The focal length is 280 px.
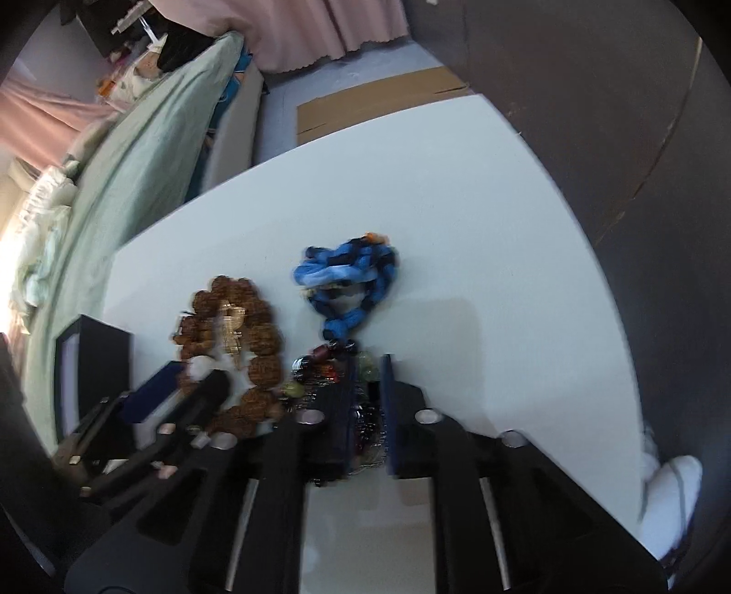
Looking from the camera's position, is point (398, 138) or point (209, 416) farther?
point (398, 138)

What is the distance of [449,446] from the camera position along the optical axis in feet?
0.210

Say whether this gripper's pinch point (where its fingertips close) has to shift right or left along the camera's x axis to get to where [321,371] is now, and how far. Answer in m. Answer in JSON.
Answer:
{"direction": "left", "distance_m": 0.021}

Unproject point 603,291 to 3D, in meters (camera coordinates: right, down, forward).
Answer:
(0.122, -0.001, 0.107)

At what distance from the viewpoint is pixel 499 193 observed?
14.2 centimetres

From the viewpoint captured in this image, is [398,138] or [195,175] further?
[195,175]

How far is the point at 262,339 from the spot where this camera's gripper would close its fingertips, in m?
0.055

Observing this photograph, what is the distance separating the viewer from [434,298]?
0.134m

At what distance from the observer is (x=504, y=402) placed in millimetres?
108

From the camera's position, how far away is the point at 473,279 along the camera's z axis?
0.131 metres

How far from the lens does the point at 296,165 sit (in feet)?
0.641

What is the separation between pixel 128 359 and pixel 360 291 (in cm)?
21.3

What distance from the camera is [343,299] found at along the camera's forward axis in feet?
0.465

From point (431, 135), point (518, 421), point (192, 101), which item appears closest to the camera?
point (518, 421)

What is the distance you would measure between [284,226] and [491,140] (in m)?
0.151

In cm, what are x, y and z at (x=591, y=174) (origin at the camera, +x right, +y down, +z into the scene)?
(48.2, -25.3, 41.7)

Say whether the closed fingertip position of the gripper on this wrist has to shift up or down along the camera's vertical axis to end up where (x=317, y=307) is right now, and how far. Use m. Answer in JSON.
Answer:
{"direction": "up", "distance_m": 0.029}

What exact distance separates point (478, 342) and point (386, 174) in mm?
115

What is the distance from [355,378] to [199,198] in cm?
23.0

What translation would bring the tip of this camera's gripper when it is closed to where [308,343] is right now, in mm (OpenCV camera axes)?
(-31, -10, 14)

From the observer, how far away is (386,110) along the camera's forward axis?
85.8 cm

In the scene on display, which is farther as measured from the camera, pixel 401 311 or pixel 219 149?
pixel 219 149

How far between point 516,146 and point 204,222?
0.802 feet

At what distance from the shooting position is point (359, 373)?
0.373 feet

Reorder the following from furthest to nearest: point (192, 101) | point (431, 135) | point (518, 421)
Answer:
point (192, 101), point (431, 135), point (518, 421)

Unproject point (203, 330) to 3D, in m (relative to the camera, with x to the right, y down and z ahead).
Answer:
(-0.097, 0.023, 0.148)

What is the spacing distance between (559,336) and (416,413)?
83 mm
